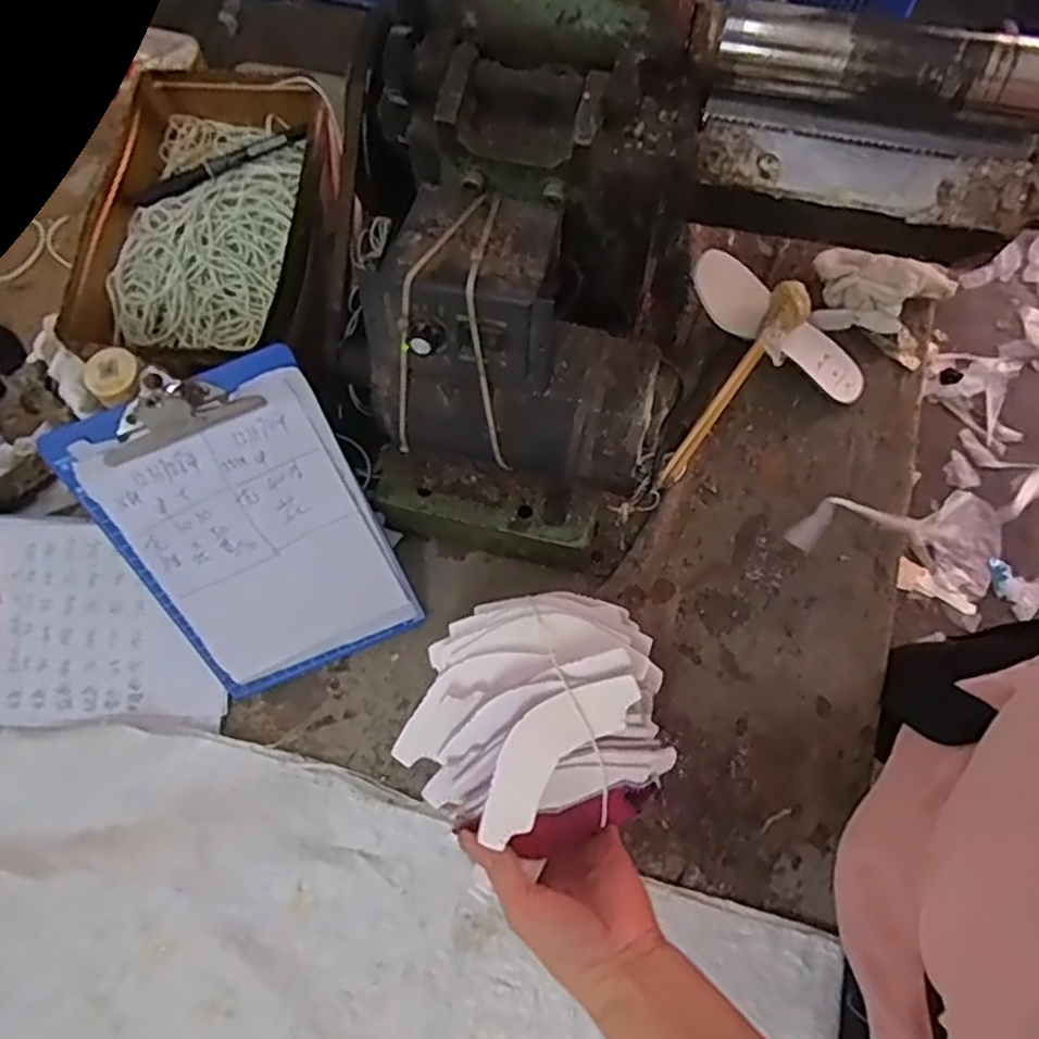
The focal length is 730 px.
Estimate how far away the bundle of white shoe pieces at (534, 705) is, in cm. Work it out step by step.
Edges: (392, 751), (676, 751)
Actual size ~ 17.1 cm
Size in pixels = 676 - 392 = 284 px
Distance from the camera = focal length * actual size / size in pixels = 730 * 17.1 / 284 = 44.0 cm
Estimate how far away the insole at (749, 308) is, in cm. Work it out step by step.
Edges: (694, 264), (855, 401)
Actual size ~ 16.3 cm
Size in pixels = sqrt((855 - 694)**2 + (401 - 264)**2) = 211 px
Distance from the camera = focal length * actual size / size in pixels = 730 * 16.3 / 211 = 56.4 cm
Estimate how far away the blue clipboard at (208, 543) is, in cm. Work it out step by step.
Edges: (115, 410), (260, 693)
Actual size ~ 20.2 cm
Size in pixels = sqrt((260 - 115)**2 + (693 - 410)**2) = 318 px
Distance from the camera = focal length * actual size / size in pixels = 730 * 20.2 / 318 = 46.4 cm
